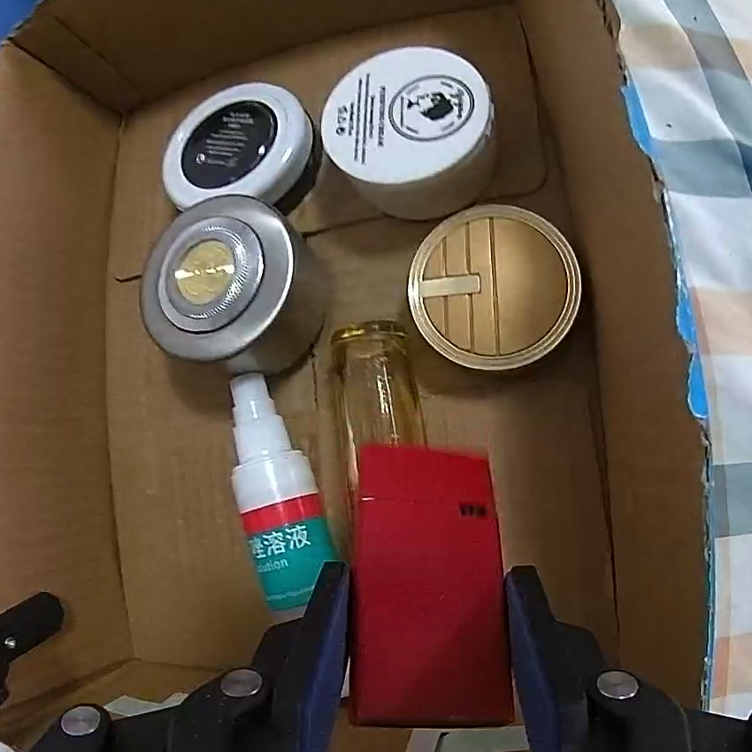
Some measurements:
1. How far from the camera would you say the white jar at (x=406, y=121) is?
approx. 7.2 in
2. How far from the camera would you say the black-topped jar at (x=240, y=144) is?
approx. 8.3 in
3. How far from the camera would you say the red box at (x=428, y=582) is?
approx. 4.4 in
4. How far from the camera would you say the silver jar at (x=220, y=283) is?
approx. 7.4 in
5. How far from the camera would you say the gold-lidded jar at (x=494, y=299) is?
approx. 7.6 in
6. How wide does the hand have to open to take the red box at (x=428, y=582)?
approx. 1.2 in
